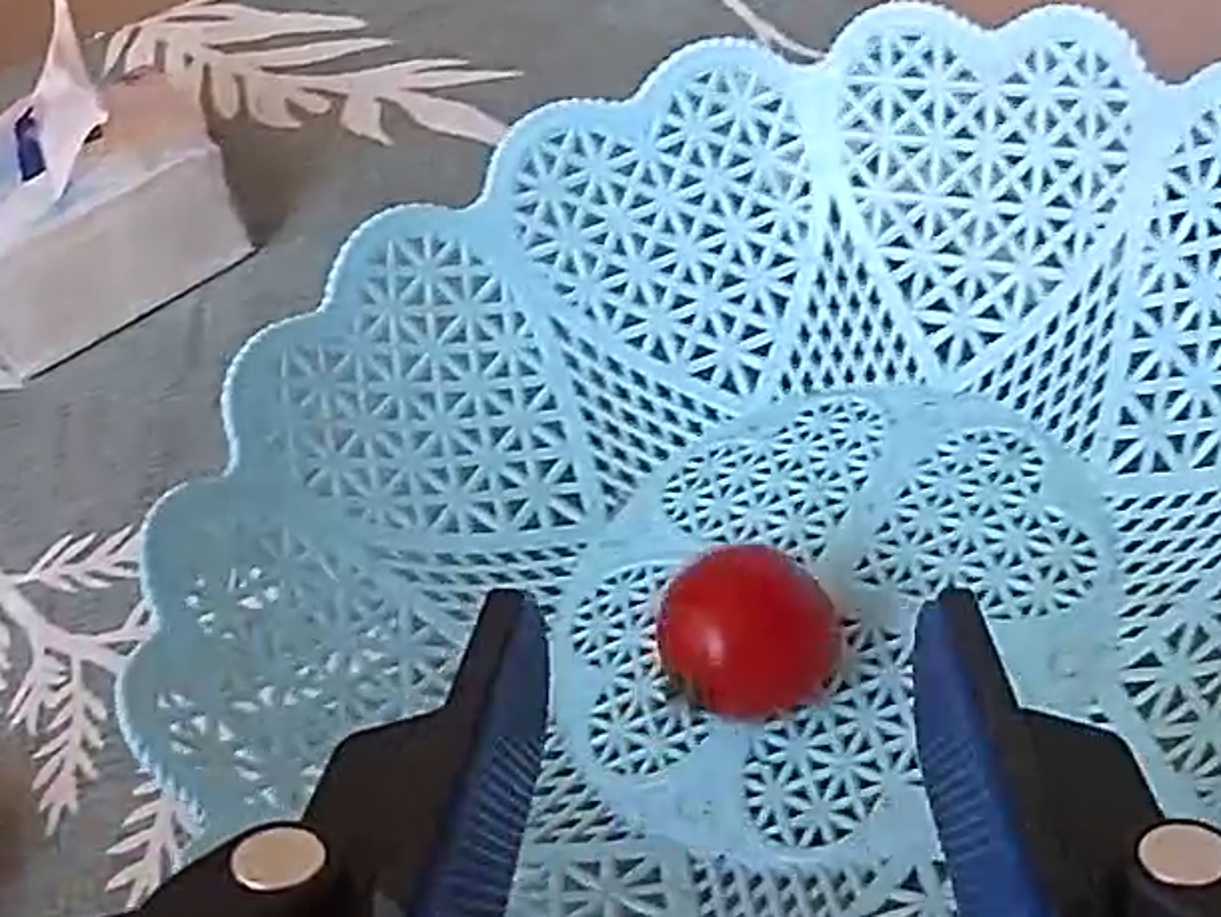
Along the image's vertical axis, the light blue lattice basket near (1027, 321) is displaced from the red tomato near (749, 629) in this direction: up.
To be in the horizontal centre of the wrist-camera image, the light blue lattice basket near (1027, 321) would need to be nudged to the left.
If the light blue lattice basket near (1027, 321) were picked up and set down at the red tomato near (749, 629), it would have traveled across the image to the left.
